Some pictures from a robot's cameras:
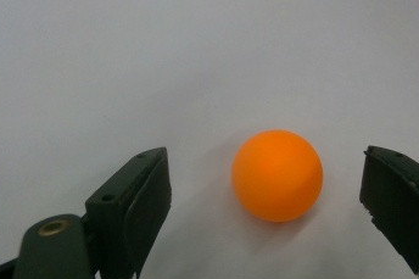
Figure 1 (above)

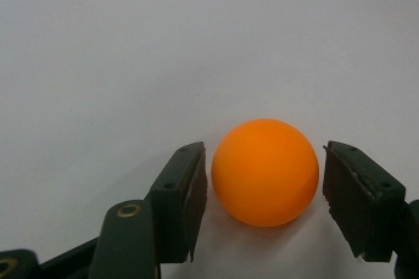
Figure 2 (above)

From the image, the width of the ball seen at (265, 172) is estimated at 3.2 centimeters.
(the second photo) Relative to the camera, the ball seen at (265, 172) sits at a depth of 7.2 centimeters.
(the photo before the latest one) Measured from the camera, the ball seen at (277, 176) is 10.1 centimeters away.
